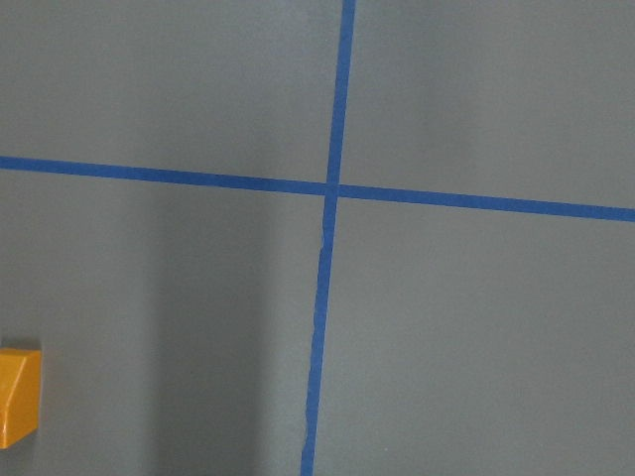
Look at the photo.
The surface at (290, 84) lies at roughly 362 millimeters from the camera.
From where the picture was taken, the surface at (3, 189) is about 366 millimeters away.
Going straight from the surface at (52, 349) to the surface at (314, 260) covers 223 millimeters.
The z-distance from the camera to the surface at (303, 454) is 368 millimeters.
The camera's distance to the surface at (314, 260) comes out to 365 millimeters.
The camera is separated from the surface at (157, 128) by 364 millimeters.
